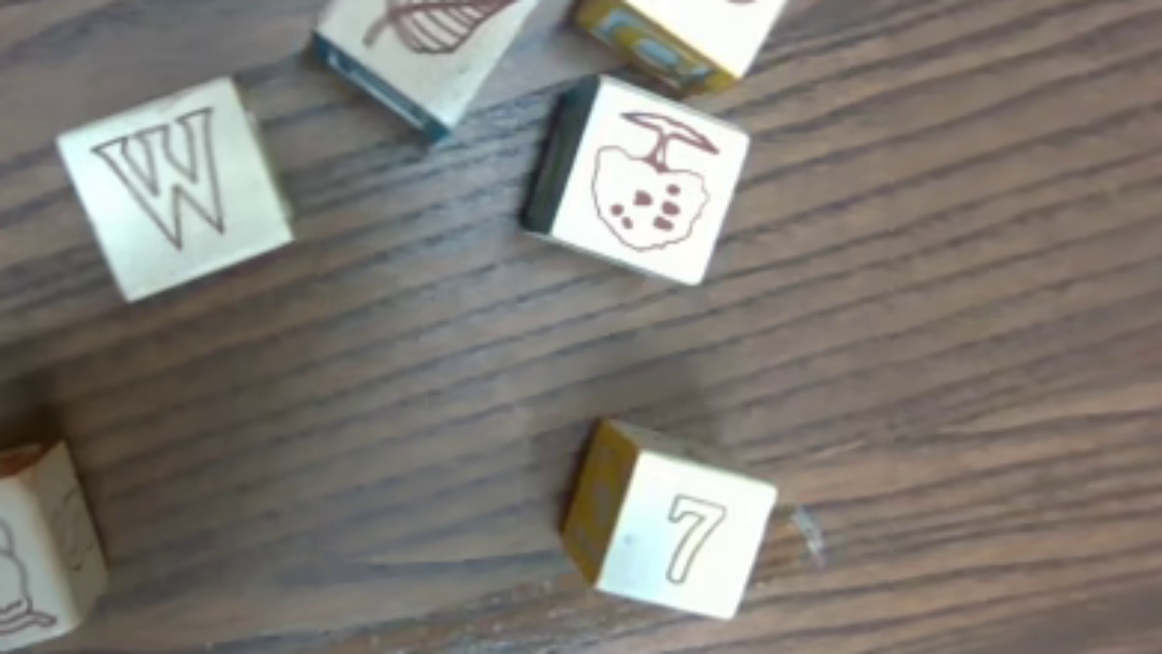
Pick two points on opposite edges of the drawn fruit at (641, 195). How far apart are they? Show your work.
Physical span ≈ 2.4 cm
Edges: (618, 239), (683, 122)
Apparent span = √((683 − 618)² + (239 − 122)²) = 134 px
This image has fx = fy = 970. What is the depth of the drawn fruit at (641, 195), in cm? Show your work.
Distance = focal length × physical span / apparent span = 970 × 2.4 / 134 = 17.4 cm
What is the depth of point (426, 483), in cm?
20.9
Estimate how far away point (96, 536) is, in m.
0.199
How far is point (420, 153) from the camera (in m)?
0.198
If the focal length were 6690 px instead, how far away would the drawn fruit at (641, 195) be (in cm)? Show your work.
Distance = focal length × physical span / apparent span = 6690 × 2.4 / 134 = 119.8 cm
